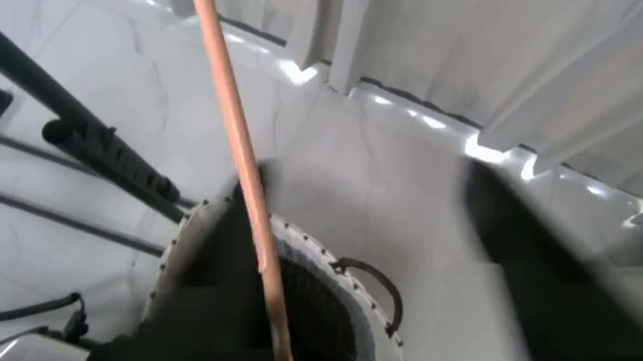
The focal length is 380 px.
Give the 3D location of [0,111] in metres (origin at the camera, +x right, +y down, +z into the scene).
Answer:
(-0.898, -0.193, 1.091)

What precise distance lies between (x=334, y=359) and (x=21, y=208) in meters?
0.91

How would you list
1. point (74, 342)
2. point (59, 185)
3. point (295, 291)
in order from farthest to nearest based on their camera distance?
1. point (59, 185)
2. point (295, 291)
3. point (74, 342)

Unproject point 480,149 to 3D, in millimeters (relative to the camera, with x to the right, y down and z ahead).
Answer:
(509, -99, 1193)

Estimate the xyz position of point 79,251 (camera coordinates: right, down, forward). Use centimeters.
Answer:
(-63.1, 18.5, 101.2)

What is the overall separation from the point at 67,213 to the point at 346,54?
33.70 inches

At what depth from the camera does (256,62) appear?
3.988 ft

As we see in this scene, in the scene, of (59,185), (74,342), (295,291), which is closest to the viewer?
(74,342)

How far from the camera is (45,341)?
0.70 meters

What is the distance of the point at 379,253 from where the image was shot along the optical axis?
1080 mm

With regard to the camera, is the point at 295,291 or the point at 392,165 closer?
the point at 295,291

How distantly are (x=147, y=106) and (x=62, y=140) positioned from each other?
874mm

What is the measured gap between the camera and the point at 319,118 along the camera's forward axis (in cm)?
117.9

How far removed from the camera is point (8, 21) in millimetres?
1177

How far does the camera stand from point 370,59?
1074mm

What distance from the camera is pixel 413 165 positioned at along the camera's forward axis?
3.819 feet

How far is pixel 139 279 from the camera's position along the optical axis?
1006 millimetres

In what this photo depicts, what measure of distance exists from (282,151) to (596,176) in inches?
39.49

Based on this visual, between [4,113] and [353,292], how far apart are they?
1.12 meters

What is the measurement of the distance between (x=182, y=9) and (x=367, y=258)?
950mm

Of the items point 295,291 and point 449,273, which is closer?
point 295,291

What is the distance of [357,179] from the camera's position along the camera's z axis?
1.14 m
